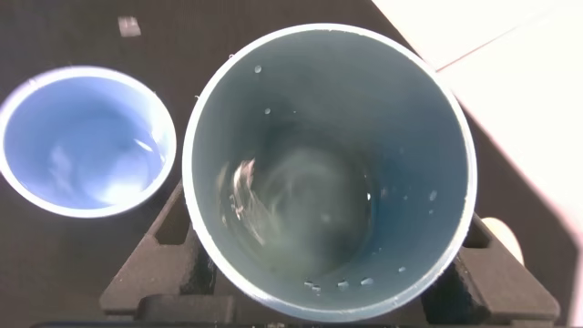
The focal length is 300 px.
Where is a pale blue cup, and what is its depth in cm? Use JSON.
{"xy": [87, 136], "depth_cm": 20.5}
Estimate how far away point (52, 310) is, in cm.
20.5
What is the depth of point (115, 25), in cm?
26.4
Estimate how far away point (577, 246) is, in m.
0.559
